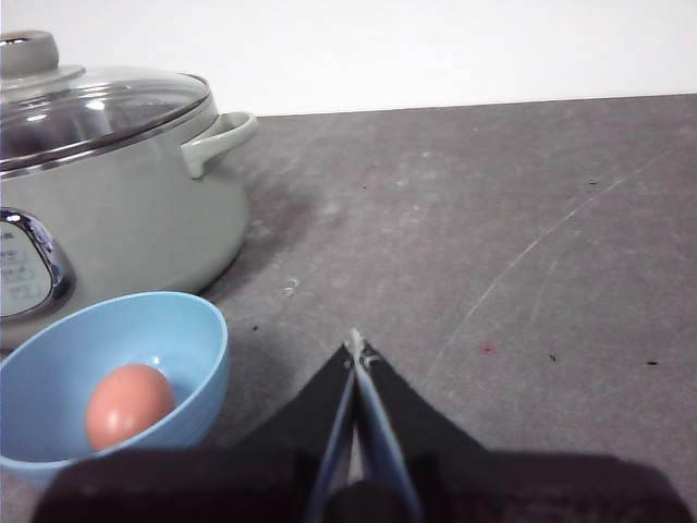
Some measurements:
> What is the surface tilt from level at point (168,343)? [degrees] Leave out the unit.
58
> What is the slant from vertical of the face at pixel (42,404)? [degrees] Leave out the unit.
25
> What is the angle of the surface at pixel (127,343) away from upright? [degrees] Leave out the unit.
24
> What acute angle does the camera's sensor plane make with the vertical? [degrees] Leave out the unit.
32
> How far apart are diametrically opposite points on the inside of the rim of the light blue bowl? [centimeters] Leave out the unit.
11
